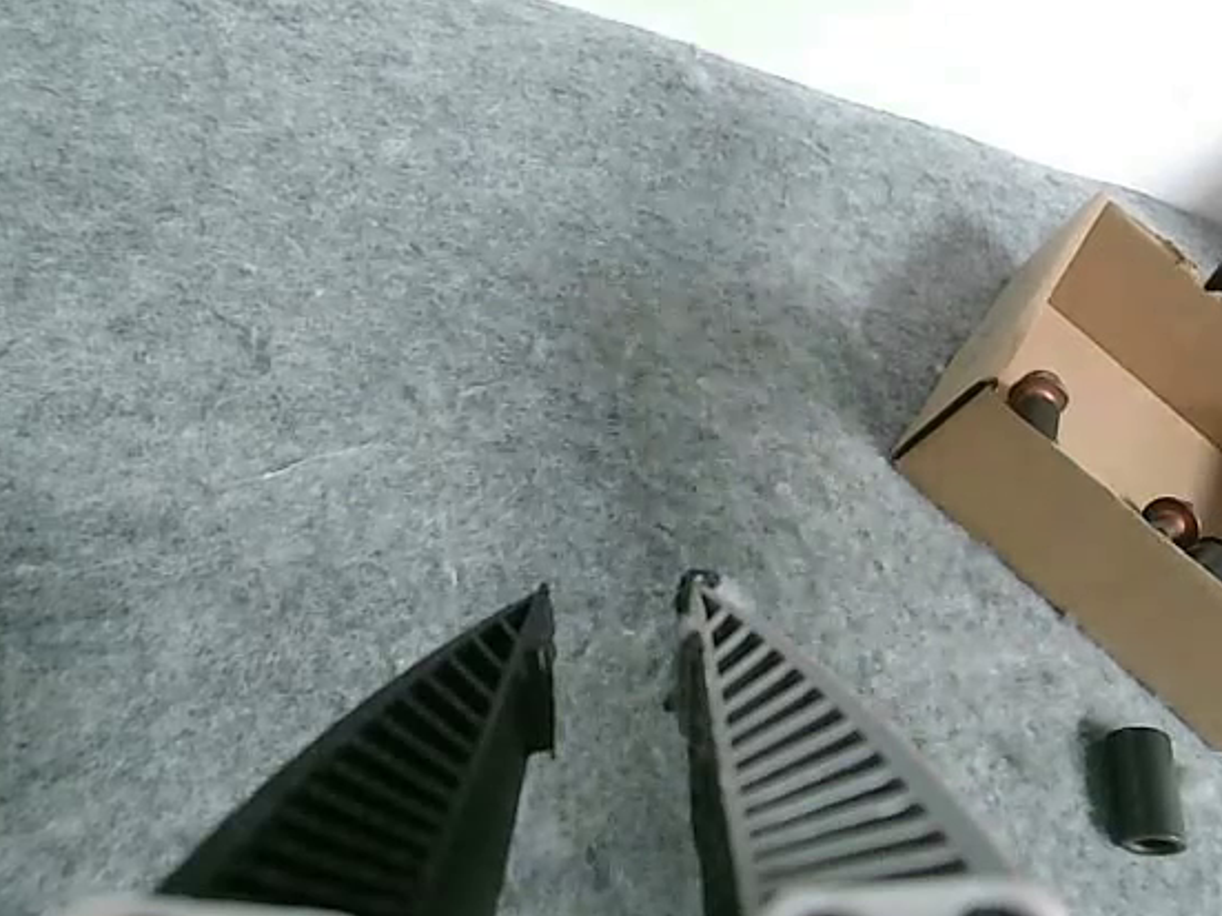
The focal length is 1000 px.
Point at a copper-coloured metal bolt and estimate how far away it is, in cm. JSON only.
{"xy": [1041, 398], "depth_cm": 36.6}
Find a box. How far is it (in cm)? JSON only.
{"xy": [1178, 413], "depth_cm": 43.1}
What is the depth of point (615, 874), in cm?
23.4
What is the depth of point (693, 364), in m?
0.332
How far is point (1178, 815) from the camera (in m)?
0.294
